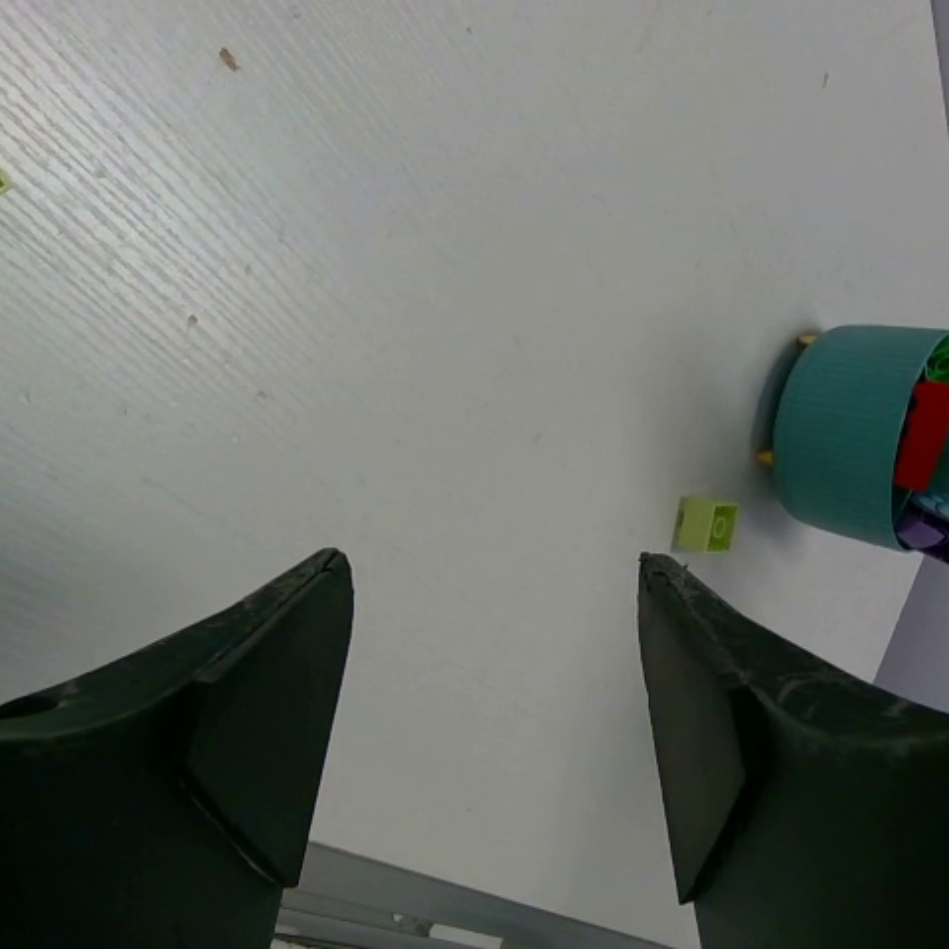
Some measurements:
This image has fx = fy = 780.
**What's the horizontal offset of the red lego from the tool tip in this view?**
right 24.8 cm

**With 16 cm more along my pointing direction, would I still be short of the red lego? (Y/N)**
Y

